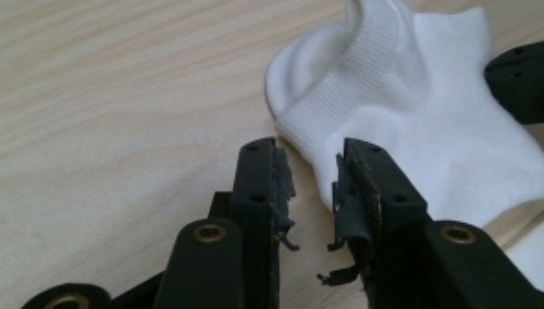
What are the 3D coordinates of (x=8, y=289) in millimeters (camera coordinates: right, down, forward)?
(-72, 37, 109)

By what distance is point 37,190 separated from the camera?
4.77 inches

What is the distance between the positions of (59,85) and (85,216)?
0.048 metres

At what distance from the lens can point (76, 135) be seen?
5.13 inches

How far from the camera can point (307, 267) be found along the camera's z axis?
12.4 cm

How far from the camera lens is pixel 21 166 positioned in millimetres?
123

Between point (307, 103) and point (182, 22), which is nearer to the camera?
point (307, 103)

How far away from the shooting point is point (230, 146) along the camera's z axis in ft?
0.450

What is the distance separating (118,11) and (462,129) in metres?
0.133

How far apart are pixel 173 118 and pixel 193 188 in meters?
0.027

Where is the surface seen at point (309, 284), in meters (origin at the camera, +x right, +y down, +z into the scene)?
(0.012, 0.040, 0.122)

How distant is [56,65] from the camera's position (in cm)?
14.0

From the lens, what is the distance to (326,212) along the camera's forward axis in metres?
0.131

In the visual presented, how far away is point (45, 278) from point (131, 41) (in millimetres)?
86

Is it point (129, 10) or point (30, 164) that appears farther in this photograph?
point (129, 10)

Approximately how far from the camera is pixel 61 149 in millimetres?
127

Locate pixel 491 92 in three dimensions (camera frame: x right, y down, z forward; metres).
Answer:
(0.076, -0.021, 0.137)

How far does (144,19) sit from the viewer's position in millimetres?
154

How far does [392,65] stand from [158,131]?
8.0 centimetres

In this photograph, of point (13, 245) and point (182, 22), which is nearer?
point (13, 245)

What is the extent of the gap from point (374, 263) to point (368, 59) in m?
0.073
